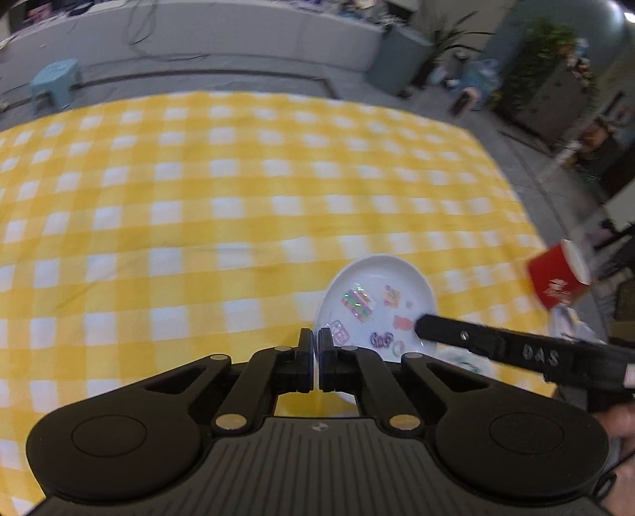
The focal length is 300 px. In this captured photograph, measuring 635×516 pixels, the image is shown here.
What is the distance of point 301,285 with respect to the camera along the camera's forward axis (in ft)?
0.879

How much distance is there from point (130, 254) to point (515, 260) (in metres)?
0.521

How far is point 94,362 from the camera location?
0.566 feet

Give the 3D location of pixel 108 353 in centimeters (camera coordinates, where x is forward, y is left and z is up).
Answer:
(18.1, 16.5, -6.9)

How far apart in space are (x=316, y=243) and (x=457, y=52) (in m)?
2.406

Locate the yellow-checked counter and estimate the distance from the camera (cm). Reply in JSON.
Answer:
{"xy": [199, 199], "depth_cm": 27.3}

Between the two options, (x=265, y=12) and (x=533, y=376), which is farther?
(x=265, y=12)

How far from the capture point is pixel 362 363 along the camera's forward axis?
0.093m

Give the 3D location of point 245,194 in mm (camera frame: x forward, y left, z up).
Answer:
(295, 77, 72)

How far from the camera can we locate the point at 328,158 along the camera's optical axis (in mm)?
364

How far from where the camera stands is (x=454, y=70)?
1.848 meters

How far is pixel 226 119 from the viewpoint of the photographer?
13.45 inches

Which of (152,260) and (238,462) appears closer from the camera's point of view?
(238,462)

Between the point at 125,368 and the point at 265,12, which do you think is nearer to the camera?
the point at 125,368

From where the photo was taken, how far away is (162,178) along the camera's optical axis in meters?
0.269

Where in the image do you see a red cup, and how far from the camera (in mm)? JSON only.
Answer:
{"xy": [558, 278], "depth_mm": 348}

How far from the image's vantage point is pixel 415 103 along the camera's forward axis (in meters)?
1.539

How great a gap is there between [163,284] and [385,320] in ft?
0.584

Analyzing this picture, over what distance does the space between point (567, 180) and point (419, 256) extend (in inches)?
139.92
